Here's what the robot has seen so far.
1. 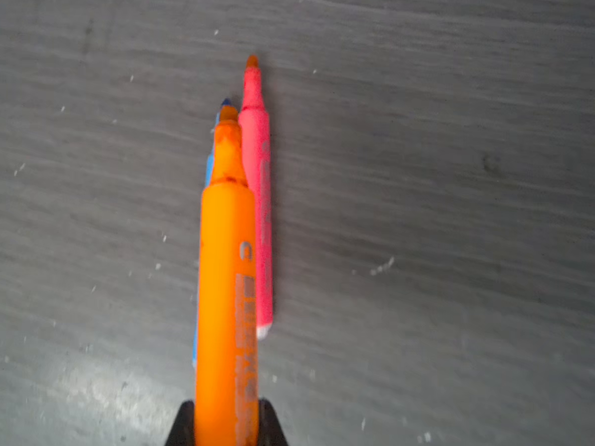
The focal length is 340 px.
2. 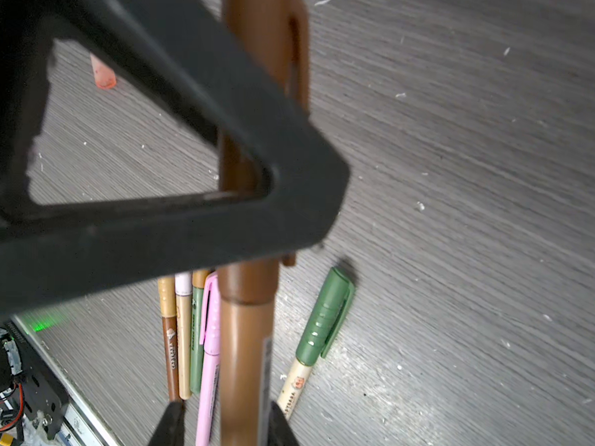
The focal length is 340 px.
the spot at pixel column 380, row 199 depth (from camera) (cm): 19.5
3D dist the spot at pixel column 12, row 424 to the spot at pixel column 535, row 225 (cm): 48.6
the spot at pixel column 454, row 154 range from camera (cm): 18.1
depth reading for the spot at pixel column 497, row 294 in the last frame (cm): 18.2
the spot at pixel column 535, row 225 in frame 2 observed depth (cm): 17.5
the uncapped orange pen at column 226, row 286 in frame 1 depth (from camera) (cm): 8.1
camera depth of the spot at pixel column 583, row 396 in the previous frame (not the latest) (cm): 16.0
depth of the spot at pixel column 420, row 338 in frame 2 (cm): 19.5
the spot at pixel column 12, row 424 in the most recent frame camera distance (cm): 31.4
